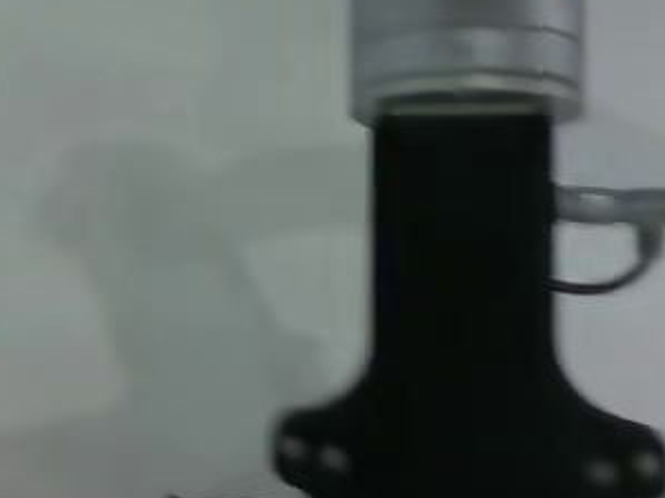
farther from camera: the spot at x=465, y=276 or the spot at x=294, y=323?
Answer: spot at x=294, y=323
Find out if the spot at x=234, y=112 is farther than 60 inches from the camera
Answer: no
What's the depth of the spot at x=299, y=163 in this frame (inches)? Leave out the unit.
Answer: 23.3
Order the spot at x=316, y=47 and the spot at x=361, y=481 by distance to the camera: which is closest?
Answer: spot at x=361, y=481
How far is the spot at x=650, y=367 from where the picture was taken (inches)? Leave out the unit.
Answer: 20.0
